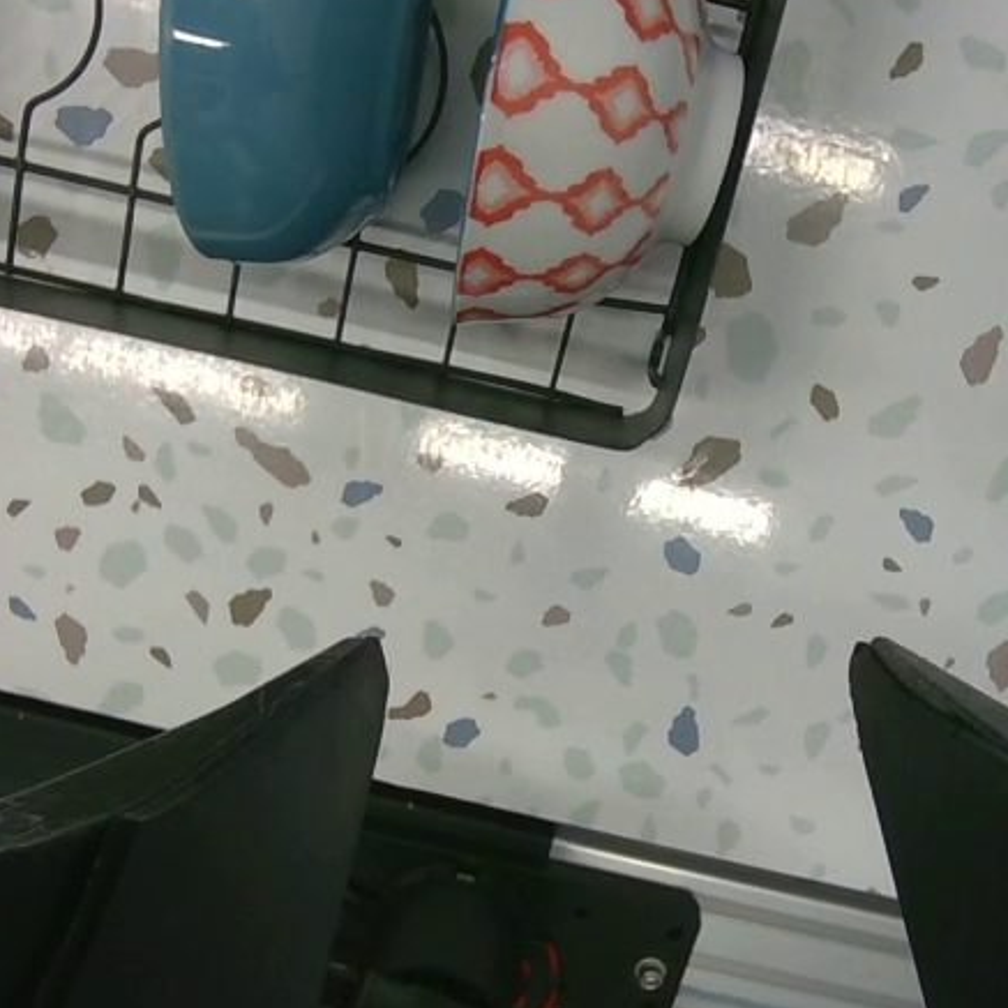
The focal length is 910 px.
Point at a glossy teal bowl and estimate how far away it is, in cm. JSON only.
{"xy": [289, 79], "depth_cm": 18.7}
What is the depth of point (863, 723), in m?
0.143
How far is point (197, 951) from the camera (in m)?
0.085
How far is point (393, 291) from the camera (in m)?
0.310
